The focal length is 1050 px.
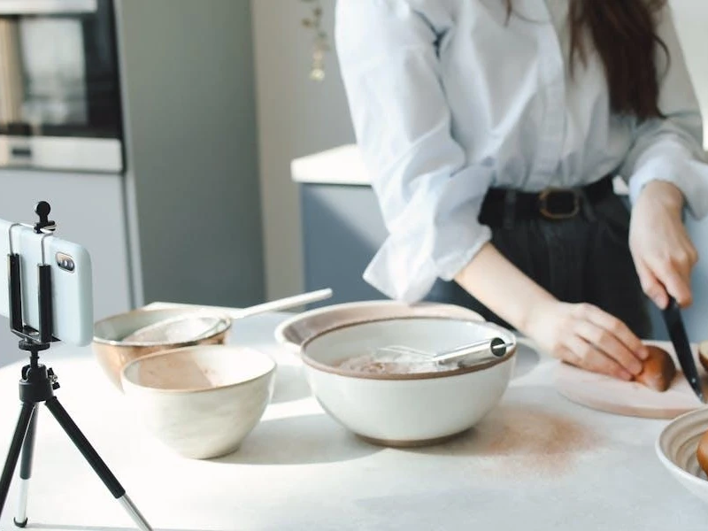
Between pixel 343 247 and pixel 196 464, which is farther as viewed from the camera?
pixel 343 247

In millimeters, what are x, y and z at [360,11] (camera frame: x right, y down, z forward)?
(9, -332, 1372)

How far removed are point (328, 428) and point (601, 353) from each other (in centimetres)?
31

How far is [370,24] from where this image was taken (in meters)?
1.36

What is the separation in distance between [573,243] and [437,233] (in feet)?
0.87

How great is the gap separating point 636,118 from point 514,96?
0.23m

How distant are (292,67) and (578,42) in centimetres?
165

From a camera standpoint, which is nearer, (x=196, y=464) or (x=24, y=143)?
(x=196, y=464)

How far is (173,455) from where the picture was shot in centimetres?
94

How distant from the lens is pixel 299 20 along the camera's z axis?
118 inches

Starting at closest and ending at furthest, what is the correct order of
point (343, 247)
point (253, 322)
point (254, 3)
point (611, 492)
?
point (611, 492), point (253, 322), point (343, 247), point (254, 3)

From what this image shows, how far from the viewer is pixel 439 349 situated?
3.55ft

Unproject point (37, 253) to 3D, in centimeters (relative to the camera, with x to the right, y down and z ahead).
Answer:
(-22, -1, 74)

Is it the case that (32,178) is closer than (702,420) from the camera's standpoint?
No

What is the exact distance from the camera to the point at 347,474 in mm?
894

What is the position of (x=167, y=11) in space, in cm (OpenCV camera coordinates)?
(-47, -64, 264)

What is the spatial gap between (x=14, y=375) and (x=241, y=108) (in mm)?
1909

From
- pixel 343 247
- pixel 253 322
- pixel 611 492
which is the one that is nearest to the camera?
pixel 611 492

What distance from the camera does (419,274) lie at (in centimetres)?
135

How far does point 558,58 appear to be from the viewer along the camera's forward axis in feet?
4.74

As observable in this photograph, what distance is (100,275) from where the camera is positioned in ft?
8.77

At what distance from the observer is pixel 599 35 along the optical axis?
148cm

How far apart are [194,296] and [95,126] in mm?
549
